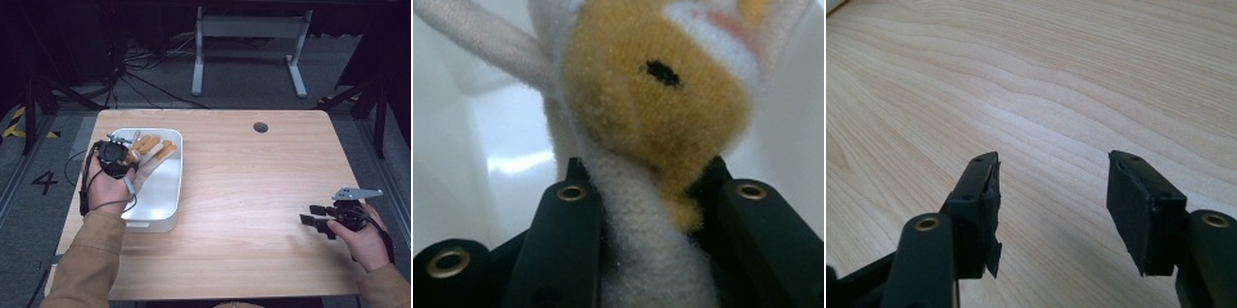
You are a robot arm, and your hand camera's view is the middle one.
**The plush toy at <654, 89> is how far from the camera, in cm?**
approx. 7.6 cm

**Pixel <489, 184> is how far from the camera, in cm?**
approx. 22.1 cm

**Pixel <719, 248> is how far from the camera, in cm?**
approx. 8.1 cm

